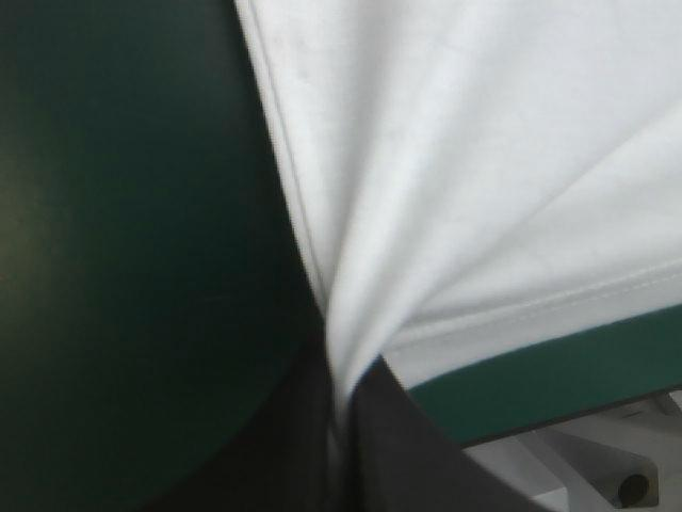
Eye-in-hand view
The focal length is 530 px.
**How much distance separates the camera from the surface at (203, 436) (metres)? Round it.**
0.16

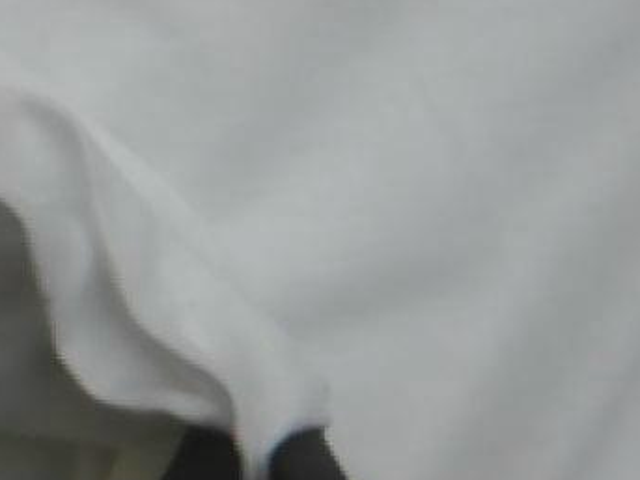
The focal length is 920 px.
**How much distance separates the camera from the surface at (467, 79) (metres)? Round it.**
0.16

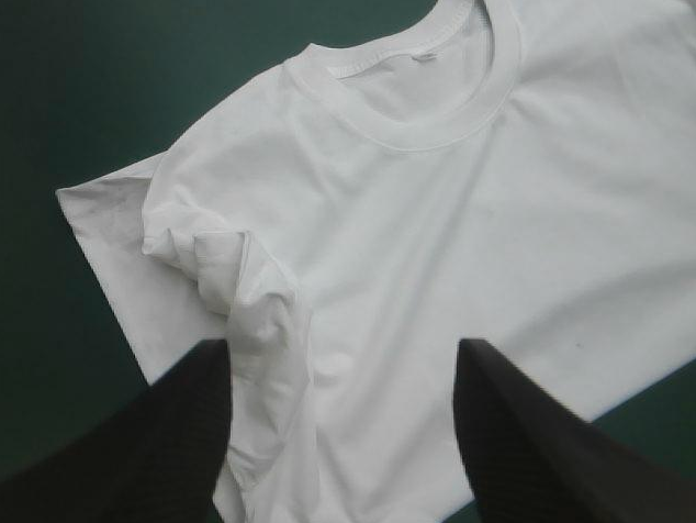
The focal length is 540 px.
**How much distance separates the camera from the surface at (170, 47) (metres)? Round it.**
0.39

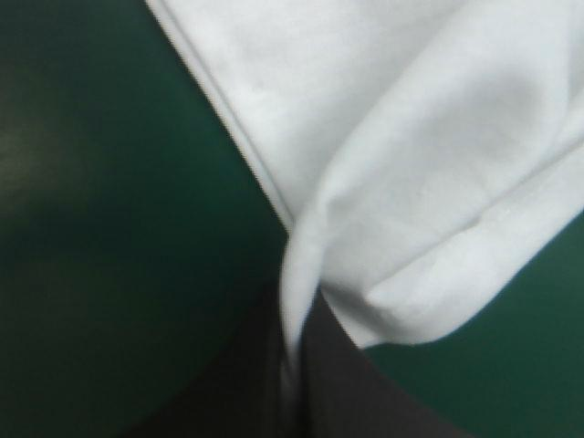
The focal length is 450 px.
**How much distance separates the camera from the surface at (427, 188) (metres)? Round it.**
0.13

